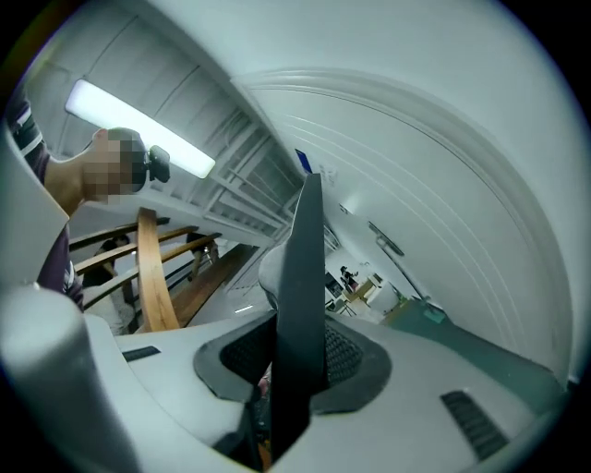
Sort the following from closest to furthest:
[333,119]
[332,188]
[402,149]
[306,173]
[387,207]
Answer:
[402,149]
[333,119]
[387,207]
[332,188]
[306,173]

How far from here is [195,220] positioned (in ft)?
4.401

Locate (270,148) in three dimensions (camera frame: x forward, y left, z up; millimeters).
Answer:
(1308, 273, 974)

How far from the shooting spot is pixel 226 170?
127.4 centimetres

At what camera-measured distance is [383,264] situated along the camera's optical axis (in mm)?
1862

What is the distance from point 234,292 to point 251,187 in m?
3.044

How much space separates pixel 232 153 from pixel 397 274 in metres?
2.327

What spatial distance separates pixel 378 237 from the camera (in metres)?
0.947

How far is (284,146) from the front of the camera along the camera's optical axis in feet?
3.506

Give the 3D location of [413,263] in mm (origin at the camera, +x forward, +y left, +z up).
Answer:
(771, -788, -157)

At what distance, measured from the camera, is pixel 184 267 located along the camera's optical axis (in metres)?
2.341

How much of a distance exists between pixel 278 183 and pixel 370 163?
176.8cm

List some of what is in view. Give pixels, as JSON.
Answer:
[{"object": "black bar", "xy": [303, 277]}]

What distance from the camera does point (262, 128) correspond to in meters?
1.132

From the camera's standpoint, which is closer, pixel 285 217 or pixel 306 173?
pixel 306 173

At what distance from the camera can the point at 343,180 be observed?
79.4 cm

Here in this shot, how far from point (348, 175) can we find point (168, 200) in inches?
63.15
